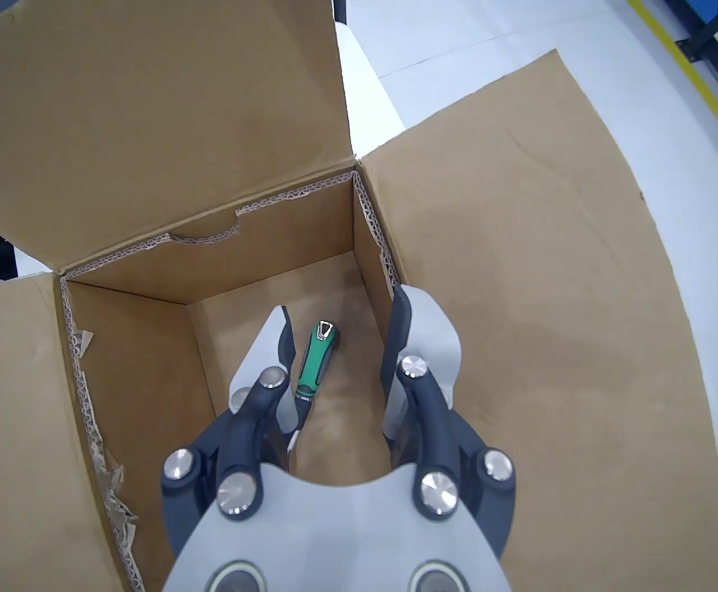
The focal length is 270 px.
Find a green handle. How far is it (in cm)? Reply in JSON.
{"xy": [325, 336], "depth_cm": 29.3}
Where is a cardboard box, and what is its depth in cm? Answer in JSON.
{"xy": [178, 165], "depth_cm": 15.3}
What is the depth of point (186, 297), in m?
0.303
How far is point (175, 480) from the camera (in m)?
0.066
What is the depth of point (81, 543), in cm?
14.8
